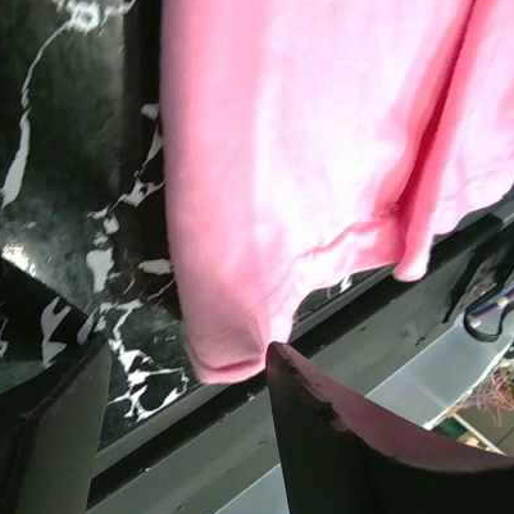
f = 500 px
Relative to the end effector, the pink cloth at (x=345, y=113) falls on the right.
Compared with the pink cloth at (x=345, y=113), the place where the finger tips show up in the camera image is lower.
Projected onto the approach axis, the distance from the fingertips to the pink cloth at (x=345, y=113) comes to 5 centimetres.
